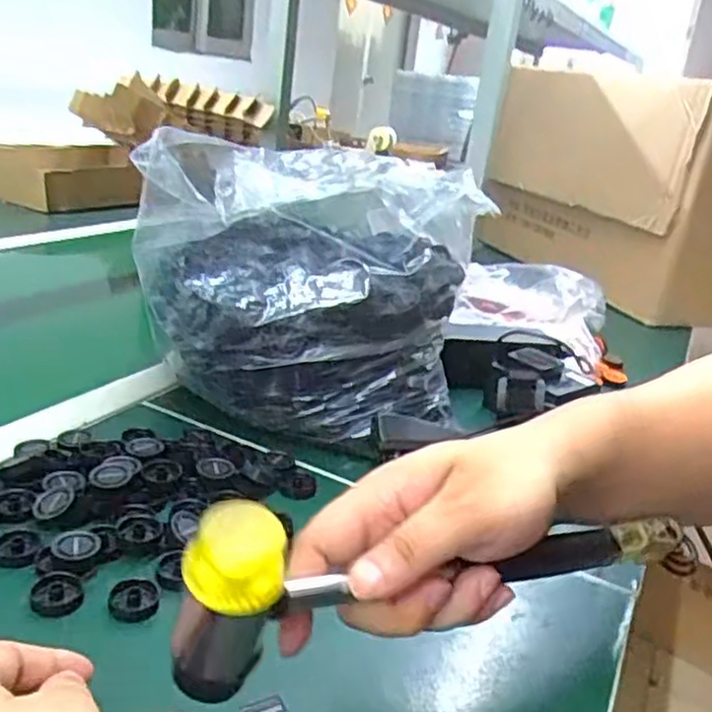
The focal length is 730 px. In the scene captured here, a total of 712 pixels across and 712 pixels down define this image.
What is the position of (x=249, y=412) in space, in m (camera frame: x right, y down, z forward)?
(-0.080, 0.043, 0.552)

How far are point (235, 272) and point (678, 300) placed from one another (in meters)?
0.762

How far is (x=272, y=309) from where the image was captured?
50.3 cm

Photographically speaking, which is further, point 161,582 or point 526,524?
point 161,582

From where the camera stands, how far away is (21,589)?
38.2 cm

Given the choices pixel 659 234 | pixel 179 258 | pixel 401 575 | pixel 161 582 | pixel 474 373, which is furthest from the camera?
pixel 659 234

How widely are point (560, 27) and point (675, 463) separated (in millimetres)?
1408

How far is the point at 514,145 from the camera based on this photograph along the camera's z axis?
1.265 meters

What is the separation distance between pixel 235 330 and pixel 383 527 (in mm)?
246

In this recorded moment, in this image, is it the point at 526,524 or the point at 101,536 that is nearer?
the point at 526,524

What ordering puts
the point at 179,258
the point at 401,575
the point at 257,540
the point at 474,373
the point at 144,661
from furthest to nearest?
the point at 474,373
the point at 179,258
the point at 144,661
the point at 401,575
the point at 257,540

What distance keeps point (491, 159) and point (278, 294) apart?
0.871m

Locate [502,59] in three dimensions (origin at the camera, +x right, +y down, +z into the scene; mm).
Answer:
(255, -515, 1269)

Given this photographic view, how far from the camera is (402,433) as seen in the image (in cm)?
52.8

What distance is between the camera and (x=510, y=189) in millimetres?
1313

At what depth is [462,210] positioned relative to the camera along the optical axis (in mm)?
547

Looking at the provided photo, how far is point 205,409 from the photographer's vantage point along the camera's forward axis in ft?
1.905

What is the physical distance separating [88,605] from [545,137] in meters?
1.129

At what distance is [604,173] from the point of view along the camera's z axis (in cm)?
133.6

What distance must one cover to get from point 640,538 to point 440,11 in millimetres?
1699

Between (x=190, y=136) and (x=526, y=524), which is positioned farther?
(x=190, y=136)

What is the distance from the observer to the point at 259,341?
1.663 feet

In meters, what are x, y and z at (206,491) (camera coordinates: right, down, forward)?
(-0.097, 0.088, 0.475)
